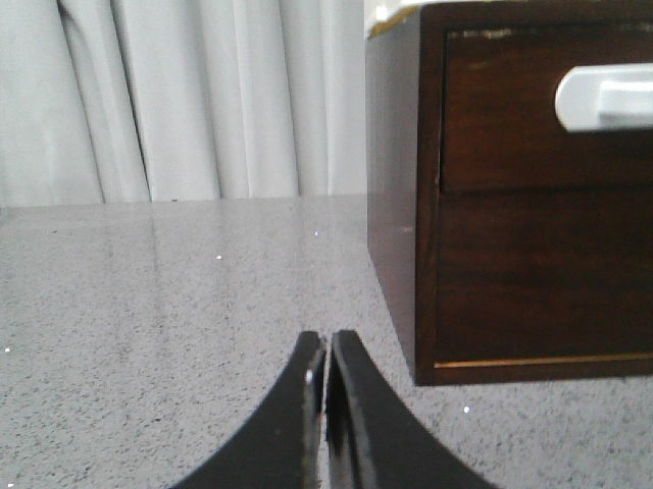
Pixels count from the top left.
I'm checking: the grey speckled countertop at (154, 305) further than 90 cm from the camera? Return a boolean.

false

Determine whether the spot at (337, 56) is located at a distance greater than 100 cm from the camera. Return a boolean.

false

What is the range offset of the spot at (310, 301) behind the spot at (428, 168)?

15.5 cm

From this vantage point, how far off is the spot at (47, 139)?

73.8 cm

